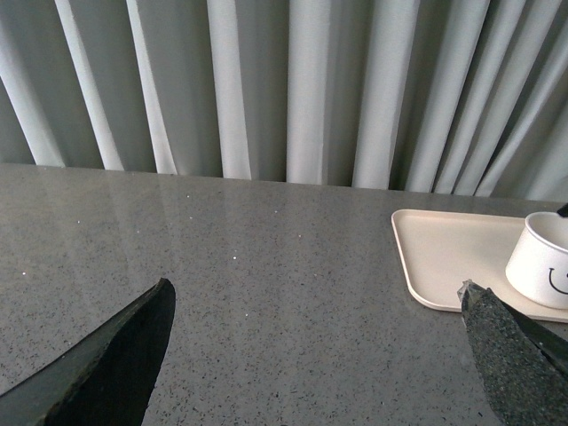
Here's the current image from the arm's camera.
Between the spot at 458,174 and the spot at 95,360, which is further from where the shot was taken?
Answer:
spot at 458,174
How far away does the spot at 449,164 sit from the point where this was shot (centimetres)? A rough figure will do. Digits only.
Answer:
64
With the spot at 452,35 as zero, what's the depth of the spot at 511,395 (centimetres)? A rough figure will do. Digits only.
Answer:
-44
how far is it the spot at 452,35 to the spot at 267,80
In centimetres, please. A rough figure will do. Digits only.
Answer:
30
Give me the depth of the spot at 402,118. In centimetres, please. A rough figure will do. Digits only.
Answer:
62
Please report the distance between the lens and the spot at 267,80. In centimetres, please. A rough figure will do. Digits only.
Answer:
62
